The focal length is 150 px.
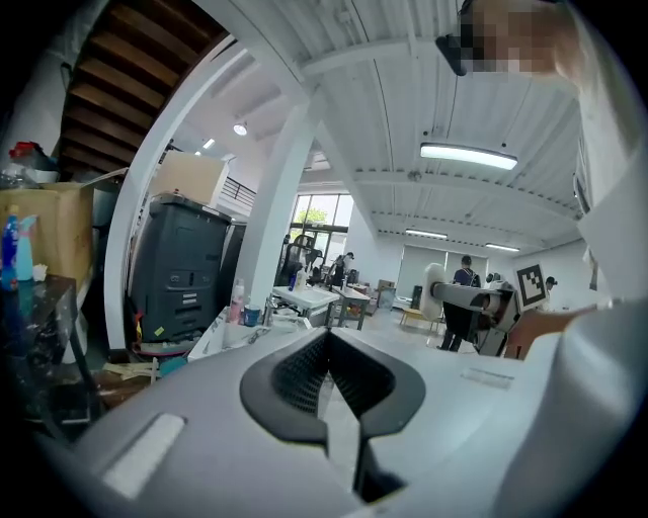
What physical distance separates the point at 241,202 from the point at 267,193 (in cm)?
563.9

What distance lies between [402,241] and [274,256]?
5.095m

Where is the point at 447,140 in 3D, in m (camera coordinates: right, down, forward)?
(1.429, -1.382, 1.247)

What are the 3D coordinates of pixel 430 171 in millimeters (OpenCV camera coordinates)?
(1616, -1320, 1900)

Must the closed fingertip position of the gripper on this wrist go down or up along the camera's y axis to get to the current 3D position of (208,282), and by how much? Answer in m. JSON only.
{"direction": "down", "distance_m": 0.130}

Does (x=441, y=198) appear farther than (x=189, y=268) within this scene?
Yes

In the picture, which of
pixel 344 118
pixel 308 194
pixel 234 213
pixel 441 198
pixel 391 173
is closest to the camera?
pixel 344 118

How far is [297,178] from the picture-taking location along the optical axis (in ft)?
3.799

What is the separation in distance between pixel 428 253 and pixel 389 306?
2.331 metres

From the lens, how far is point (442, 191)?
228.3 cm

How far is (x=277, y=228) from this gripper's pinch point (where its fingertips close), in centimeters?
108.0

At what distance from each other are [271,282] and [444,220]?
4.253 meters

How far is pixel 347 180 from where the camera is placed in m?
2.408

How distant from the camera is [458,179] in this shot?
1755 millimetres

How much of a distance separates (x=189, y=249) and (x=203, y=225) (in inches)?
6.92

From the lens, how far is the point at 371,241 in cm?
552.8

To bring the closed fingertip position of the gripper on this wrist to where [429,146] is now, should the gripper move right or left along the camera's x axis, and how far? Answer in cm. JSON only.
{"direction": "right", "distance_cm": 107.0}

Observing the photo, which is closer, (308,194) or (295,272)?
(295,272)

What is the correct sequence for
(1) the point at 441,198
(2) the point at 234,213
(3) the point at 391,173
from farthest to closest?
1. (2) the point at 234,213
2. (1) the point at 441,198
3. (3) the point at 391,173

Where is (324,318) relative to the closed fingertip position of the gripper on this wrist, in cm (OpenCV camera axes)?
(-2.9, 105.0, 252.6)

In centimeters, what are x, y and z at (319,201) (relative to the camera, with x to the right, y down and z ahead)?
(-28.2, -249.8, 666.3)

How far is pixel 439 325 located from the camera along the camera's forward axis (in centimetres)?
336.6

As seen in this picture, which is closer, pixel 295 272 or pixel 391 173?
pixel 295 272

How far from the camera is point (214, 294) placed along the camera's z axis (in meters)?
0.986

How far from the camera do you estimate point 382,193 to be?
3.001 m

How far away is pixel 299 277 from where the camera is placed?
162.1 cm

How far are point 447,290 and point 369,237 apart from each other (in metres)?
5.635
